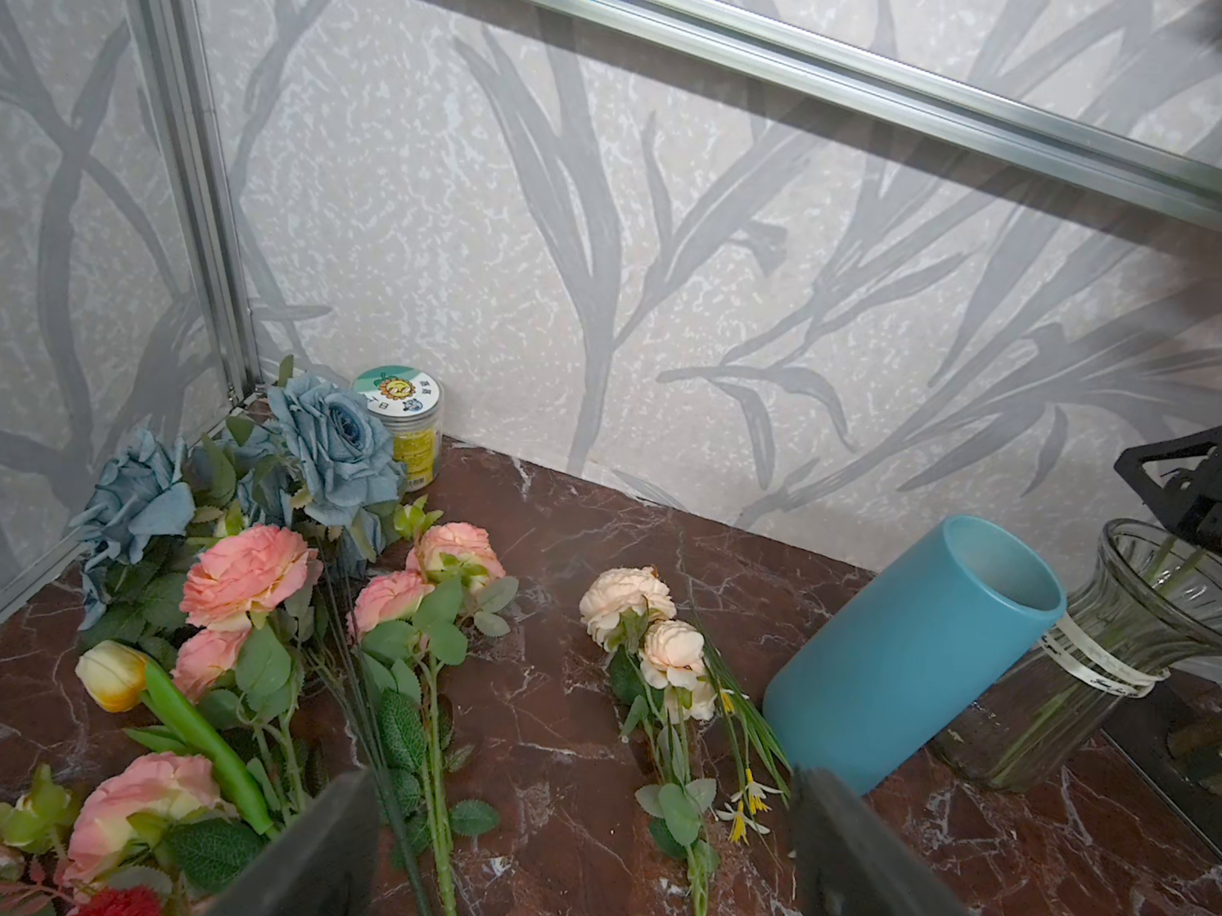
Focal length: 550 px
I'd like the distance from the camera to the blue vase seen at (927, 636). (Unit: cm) 32.3 centimeters.
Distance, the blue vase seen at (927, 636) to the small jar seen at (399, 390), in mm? 449 millimeters.
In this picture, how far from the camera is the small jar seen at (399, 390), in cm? 50.9 centimeters.
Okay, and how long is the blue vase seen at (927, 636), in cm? 21.3 centimeters.
